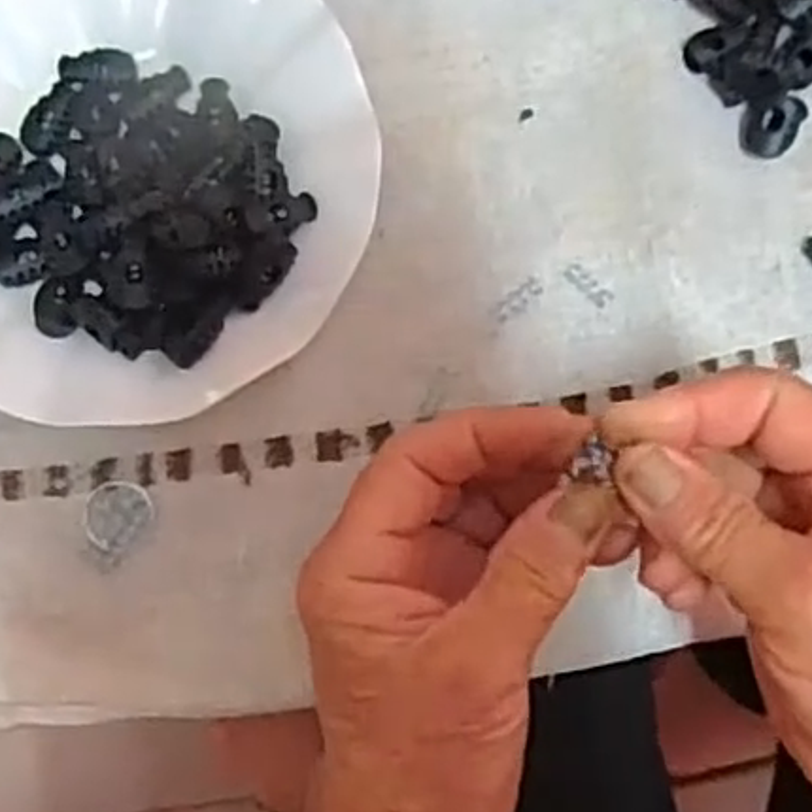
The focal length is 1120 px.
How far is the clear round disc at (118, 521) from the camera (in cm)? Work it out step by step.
Edges: (118, 480), (118, 553)
Actual size ≈ 2.5 cm
Size in the image = 553 − 480 = 73 px
Distance = focal length × actual size ÷ size in the image = 1120 × 2.5 ÷ 73 = 38.4 cm
